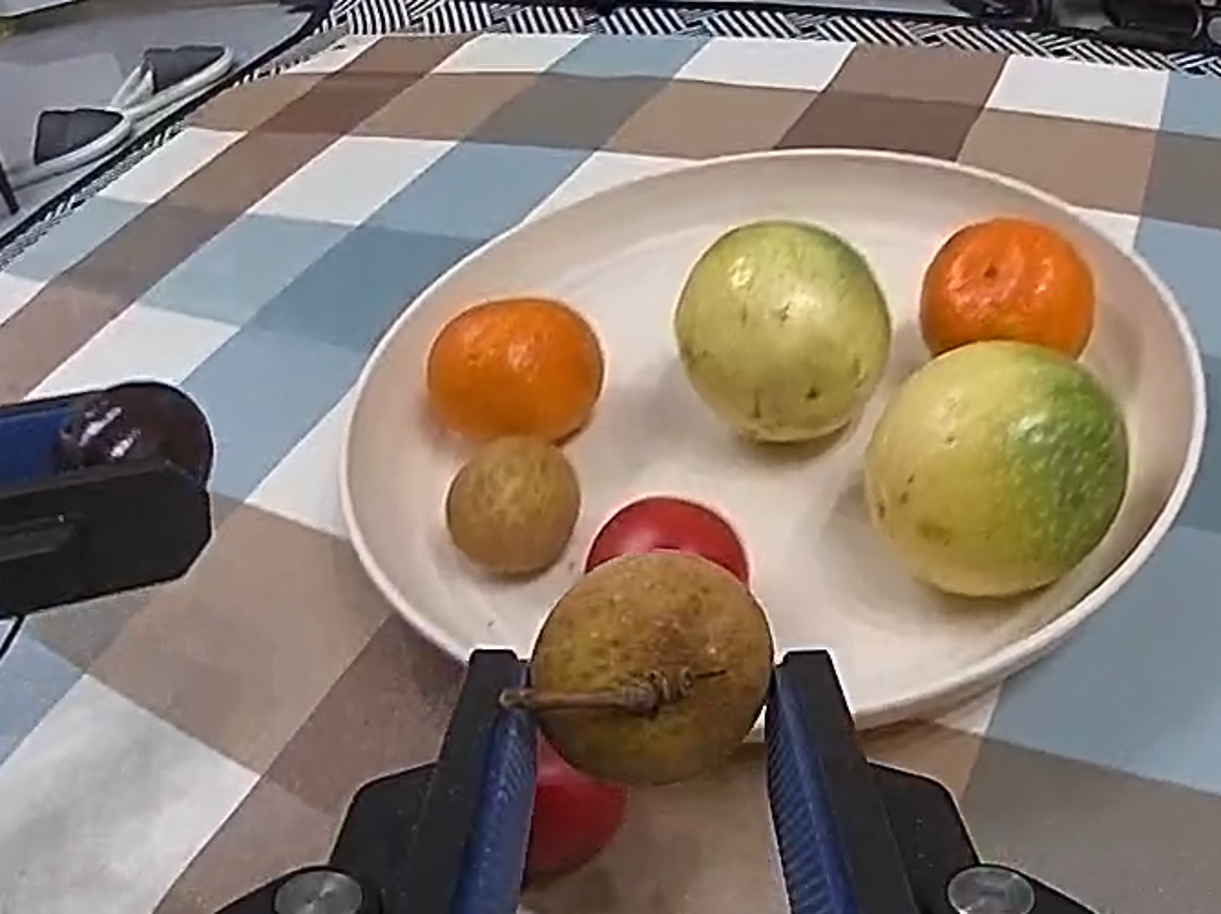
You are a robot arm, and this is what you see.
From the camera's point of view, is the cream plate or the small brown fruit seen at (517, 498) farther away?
Of the small brown fruit seen at (517, 498) and the cream plate, the one farther from the camera is the cream plate.
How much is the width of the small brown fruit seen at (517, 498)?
The small brown fruit seen at (517, 498) is approximately 3.1 cm in width.
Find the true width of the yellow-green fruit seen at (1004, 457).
The yellow-green fruit seen at (1004, 457) is approximately 5.5 cm in width.
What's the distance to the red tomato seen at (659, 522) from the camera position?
The distance from the camera to the red tomato seen at (659, 522) is 23.6 cm.
